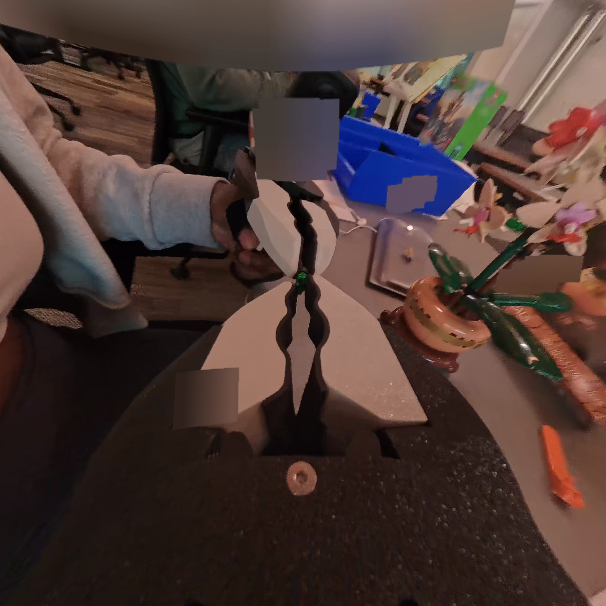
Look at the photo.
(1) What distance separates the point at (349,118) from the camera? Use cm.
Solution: ~58.9 centimeters
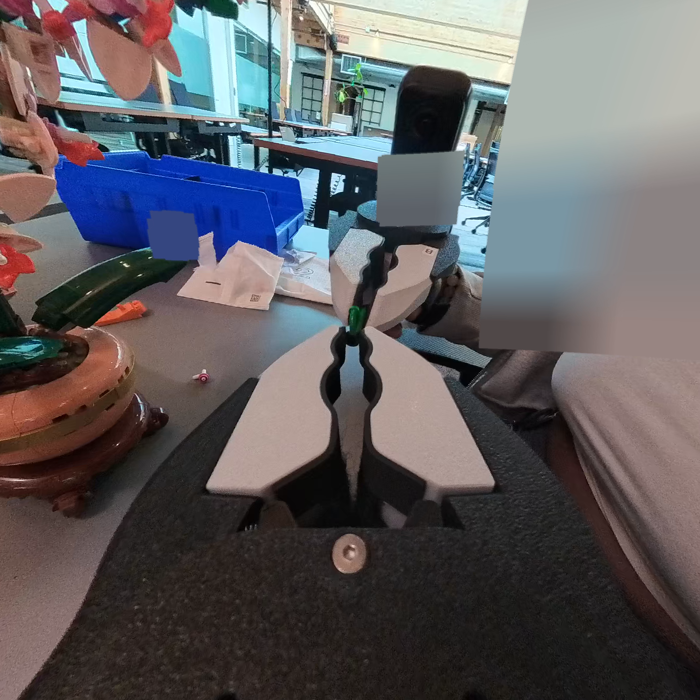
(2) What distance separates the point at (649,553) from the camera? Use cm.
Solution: ~17.6 centimeters
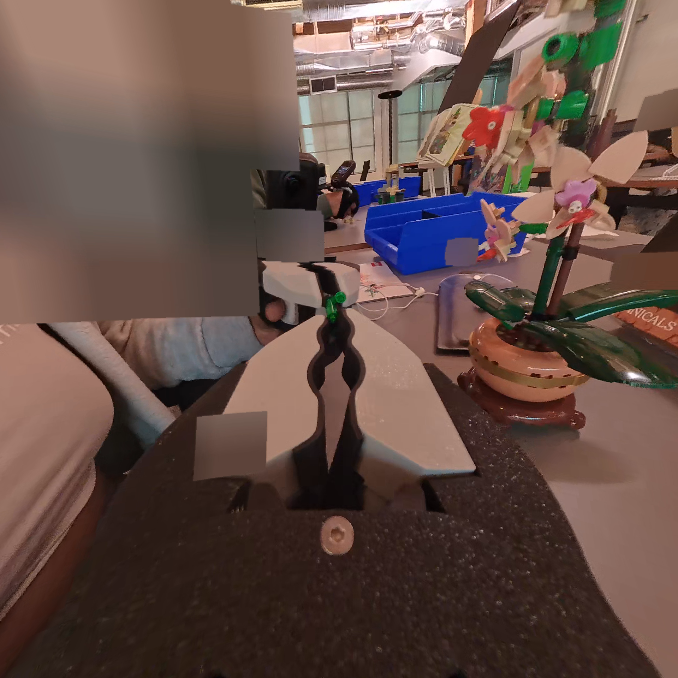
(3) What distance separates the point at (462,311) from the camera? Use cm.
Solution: ~38.0 centimeters
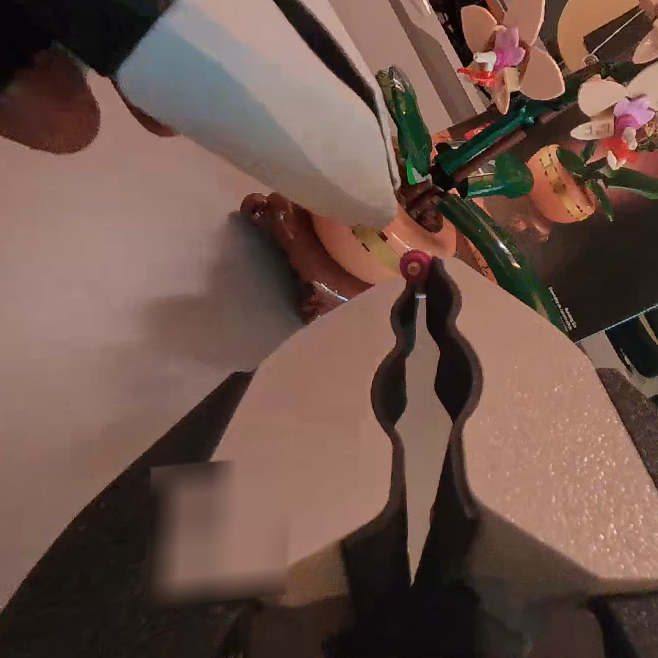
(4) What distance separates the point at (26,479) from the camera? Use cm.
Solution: ~17.3 centimeters
